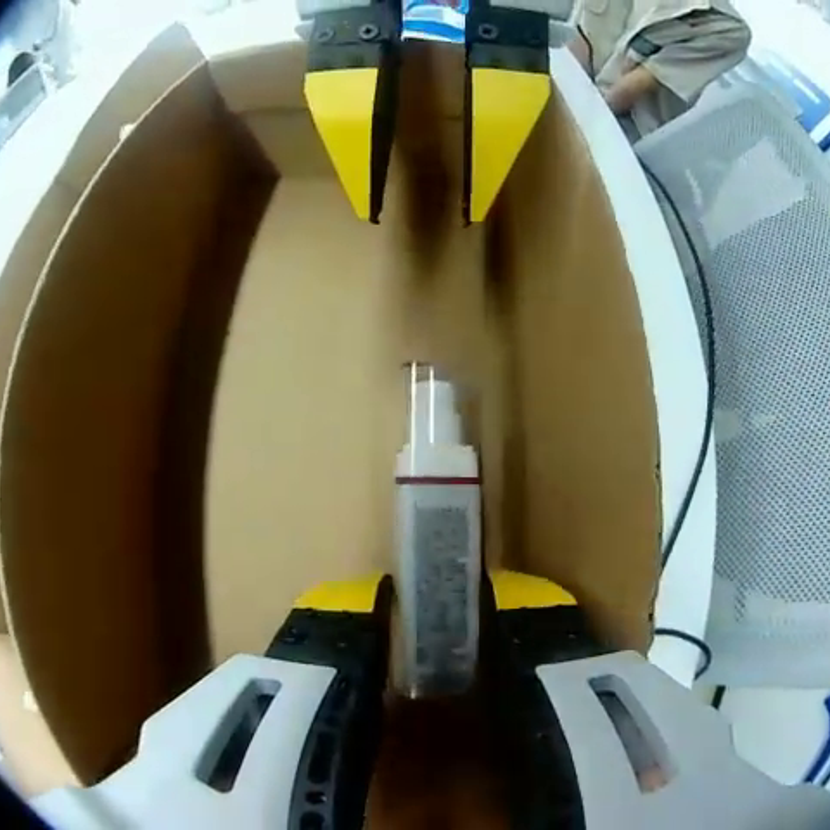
Q1. Ranking the white bottle near (436, 466) and the brown cardboard shoe box near (199, 381) by distance from the camera, which comes out farther?
A1. The brown cardboard shoe box.

Q2. Would a ruler show the white bottle near (436, 466) as wider than 5.8 centimetres? Reply YES or NO.
A2. NO.

